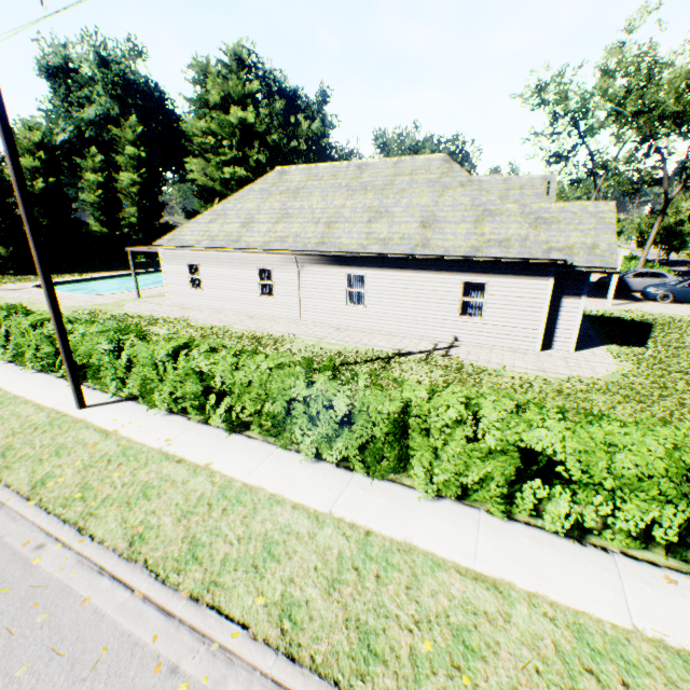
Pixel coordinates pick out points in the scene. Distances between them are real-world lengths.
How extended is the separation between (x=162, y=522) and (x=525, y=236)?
1377 centimetres

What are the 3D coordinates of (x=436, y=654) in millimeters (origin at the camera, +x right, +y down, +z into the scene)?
(990, 3369, 3750)

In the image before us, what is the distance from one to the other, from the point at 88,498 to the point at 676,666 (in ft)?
27.0

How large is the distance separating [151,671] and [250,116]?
48564 millimetres

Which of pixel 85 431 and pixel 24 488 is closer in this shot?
pixel 24 488

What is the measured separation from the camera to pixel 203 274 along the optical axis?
63.5ft

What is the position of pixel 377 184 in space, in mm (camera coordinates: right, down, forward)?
(1634, -7954, 17141)

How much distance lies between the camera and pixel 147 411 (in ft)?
28.3

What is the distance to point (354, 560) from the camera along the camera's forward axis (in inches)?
189

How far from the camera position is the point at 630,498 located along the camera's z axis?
4.71m

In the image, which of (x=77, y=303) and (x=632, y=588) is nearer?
(x=632, y=588)

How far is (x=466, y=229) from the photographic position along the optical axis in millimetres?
13758

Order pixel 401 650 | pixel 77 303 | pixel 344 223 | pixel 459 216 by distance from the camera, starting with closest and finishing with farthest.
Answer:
pixel 401 650 < pixel 459 216 < pixel 344 223 < pixel 77 303

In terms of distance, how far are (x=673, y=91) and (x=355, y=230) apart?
2514 centimetres

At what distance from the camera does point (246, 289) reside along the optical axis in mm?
18344

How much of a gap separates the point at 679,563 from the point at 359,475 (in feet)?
15.4

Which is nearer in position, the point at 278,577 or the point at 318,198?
the point at 278,577

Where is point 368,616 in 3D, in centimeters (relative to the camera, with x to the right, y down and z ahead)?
(28, 324, 412)

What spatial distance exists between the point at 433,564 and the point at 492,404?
2.58 m

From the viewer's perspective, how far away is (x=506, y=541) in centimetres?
511

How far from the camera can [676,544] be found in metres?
5.17

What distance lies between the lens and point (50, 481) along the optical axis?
6285mm

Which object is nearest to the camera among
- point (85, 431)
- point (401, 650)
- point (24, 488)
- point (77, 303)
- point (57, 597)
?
point (401, 650)
